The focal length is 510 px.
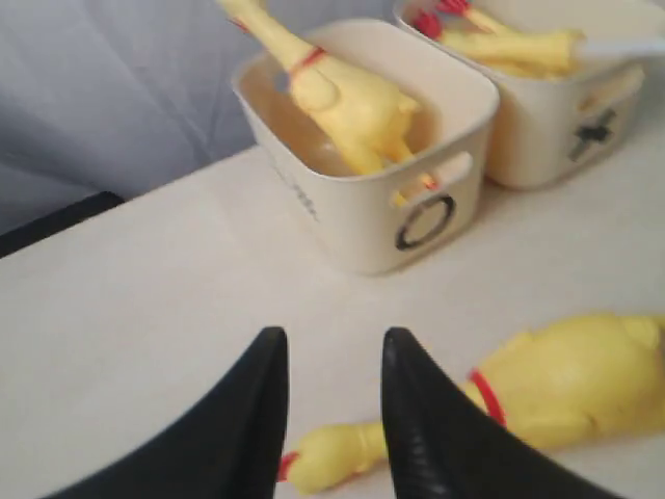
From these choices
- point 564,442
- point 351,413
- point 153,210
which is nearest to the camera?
point 564,442

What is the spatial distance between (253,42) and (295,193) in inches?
12.68

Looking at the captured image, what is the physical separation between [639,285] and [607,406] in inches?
6.65

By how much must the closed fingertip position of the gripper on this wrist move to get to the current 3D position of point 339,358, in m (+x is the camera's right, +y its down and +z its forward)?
(0.005, 0.082, 0.321)

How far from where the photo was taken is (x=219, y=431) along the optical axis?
74 mm

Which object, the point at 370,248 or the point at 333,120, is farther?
the point at 333,120

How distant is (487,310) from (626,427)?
0.14 metres

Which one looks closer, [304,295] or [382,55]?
[304,295]

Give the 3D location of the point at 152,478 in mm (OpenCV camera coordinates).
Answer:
(-21, 30, 61)

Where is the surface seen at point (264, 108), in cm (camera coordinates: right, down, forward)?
(-7.3, -12.7, 55.3)

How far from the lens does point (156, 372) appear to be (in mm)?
462

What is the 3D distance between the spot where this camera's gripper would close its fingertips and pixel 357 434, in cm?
25.4

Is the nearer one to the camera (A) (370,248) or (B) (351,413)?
(B) (351,413)

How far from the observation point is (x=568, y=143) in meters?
0.48

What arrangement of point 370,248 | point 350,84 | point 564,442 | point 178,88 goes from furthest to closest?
point 178,88
point 350,84
point 370,248
point 564,442

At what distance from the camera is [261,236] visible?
556 mm

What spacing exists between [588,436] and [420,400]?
29.9cm

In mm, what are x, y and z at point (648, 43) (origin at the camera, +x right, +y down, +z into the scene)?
(264, -152, 430)

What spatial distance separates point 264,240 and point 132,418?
8.23 inches

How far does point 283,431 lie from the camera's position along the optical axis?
0.11m

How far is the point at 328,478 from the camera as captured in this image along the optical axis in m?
0.34

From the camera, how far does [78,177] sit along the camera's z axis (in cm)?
80.7

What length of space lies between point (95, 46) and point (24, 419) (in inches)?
17.55

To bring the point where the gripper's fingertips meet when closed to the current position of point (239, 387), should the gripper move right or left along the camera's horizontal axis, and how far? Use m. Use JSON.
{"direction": "left", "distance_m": 0.017}

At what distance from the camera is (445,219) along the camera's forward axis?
0.47 meters

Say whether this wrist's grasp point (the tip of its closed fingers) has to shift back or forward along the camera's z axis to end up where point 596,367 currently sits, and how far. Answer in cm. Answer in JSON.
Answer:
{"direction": "forward", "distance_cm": 19.3}

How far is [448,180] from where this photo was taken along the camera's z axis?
43.4cm
